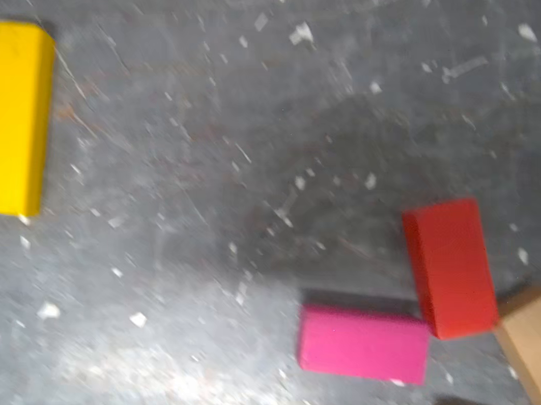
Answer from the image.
- how far away is the point at (188, 161) from the camera in this shot
[a] 297 millimetres [b] 183 millimetres [c] 480 millimetres [d] 776 millimetres
- b
- How far away does the point at (370, 399) sit from the point where this was shot?
[a] 98 millimetres [b] 186 millimetres [c] 52 millimetres
- b
- What's the depth of the point at (409, 377) in this frame?
[a] 108 millimetres [b] 281 millimetres [c] 174 millimetres
- c
- camera to the point at (308, 126) distance pls
[a] 189 millimetres [b] 395 millimetres
- a
- Give the depth of the point at (445, 376) relative to the camera.
[a] 191 millimetres [b] 403 millimetres [c] 43 millimetres [d] 90 millimetres
- a
- How far is the point at (50, 95) from where the picture was taken?
[a] 179 millimetres [b] 103 millimetres [c] 314 millimetres [d] 548 millimetres
- a
- Please determine how far apart the point at (188, 161) and the point at (308, 126) are.
[a] 119 millimetres [b] 66 millimetres
- b
- Less than 100 millimetres from the camera: is that where the point at (161, 196) is?
[a] No [b] Yes
- a
